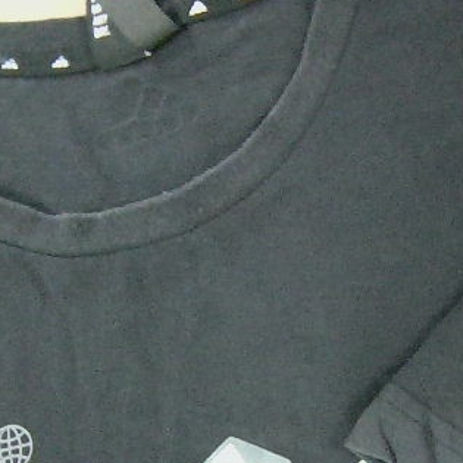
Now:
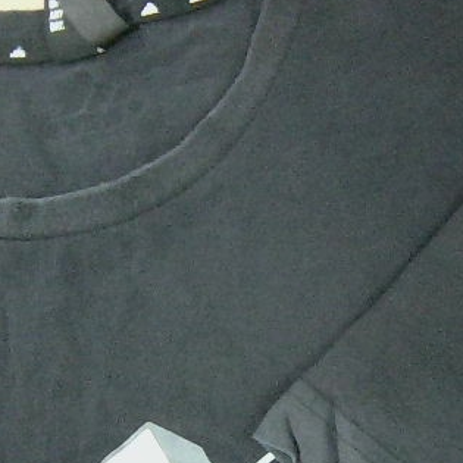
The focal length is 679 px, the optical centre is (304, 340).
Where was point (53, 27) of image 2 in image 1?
[98, 33]
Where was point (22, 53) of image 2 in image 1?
[65, 63]
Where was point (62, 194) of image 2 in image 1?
[120, 206]
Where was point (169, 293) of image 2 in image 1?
[242, 301]
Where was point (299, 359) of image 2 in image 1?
[384, 361]
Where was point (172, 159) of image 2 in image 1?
[235, 162]
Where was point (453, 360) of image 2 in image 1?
out of view
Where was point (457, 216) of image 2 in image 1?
out of view
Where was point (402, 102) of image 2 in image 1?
out of view
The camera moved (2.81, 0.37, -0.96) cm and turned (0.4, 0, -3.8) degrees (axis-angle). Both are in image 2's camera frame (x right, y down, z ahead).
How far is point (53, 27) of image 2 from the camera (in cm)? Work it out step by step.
Same point in image 1: (98, 33)
Lens distortion: small
Corrected for the turn = (98, 33) rotated by (-0.4, 0, 3.8) degrees = (119, 26)
Shift in x = 119 - 53 = 66 px
Pixels from centre = 119 - 304 = -185 px
Depth = (focal length · move right - pixels from centre · move ahead) / shift = (679 · 2.81 - (-185) · (-0.96)) / 66 = (1907.99 - 177.6) / 66 = 1730.39 / 66 = 26.2 cm
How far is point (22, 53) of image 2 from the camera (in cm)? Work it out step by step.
Same point in image 1: (65, 63)
Lens distortion: small
Corrected for the turn = (65, 63) rotated by (-0.4, 0, 3.8) degrees = (84, 53)
Shift in x = 84 - 22 = 62 px
Pixels from centre = 84 - 304 = -220 px
Depth = (focal length · move right - pixels from centre · move ahead) / shift = (679 · 2.81 - (-220) · (-0.96)) / 62 = (1907.99 - 211.2) / 62 = 1696.79 / 62 = 27.4 cm
